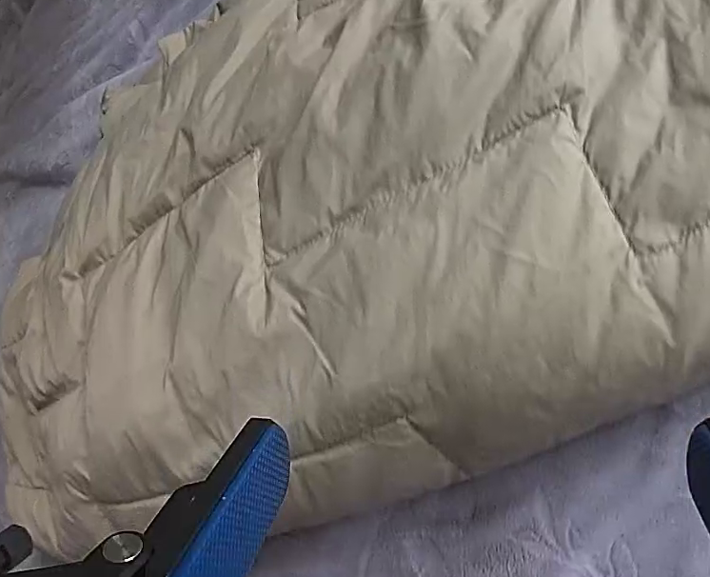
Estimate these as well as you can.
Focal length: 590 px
How far off is point x=46, y=0 from whoever took this picture? A rough figure will do.
about 101 cm
If I'm looking through this camera, how far away is point x=470, y=533? A rough figure will do.
about 21 cm
Out of point x=115, y=228 and point x=98, y=34, which is closer in?
point x=115, y=228
Quick sanity check: point x=29, y=141 more than 40 cm out from the camera? Yes or no?
yes
What depth would a depth sensor at the camera report for point x=106, y=469? A rough figure will do.
about 25 cm
Distance of point x=336, y=17 from the lens? A rough figure will do.
about 22 cm
